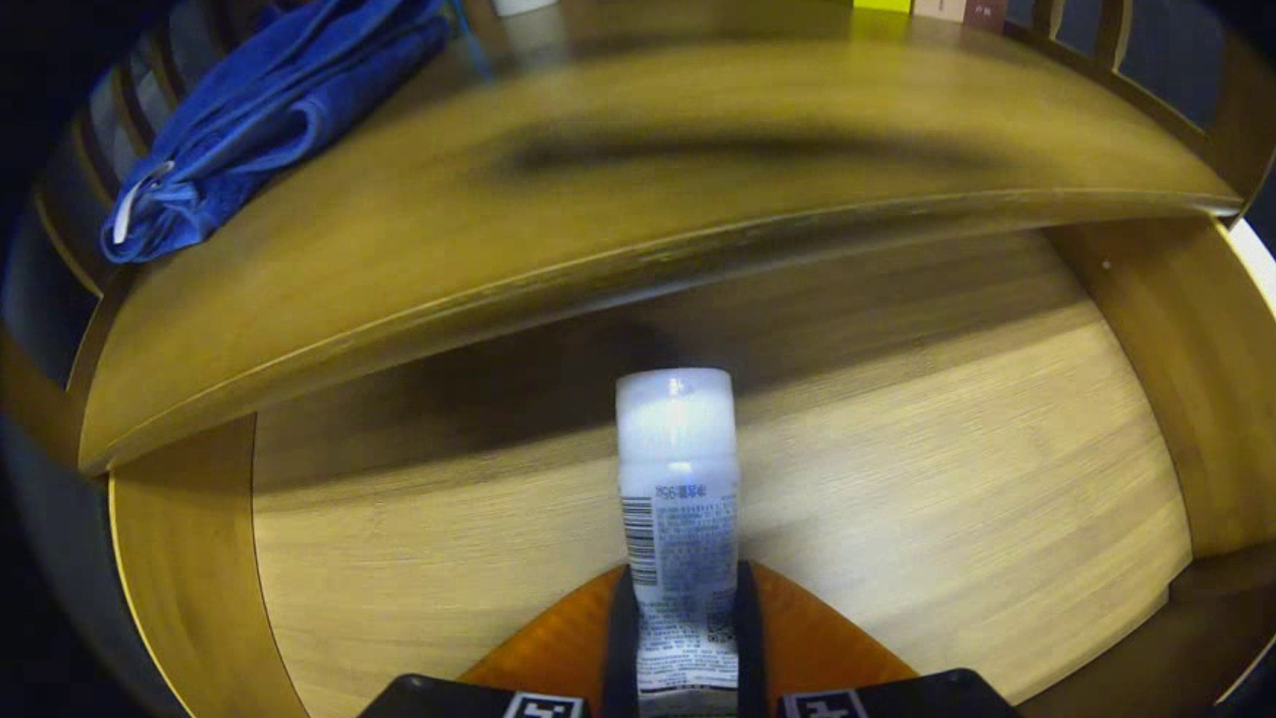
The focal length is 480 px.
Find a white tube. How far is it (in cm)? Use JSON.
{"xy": [678, 499], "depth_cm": 10.7}
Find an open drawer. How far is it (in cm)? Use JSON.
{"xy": [912, 455], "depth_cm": 14.5}
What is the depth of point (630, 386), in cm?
11.5
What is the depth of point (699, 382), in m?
0.111
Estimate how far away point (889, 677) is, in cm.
6.7
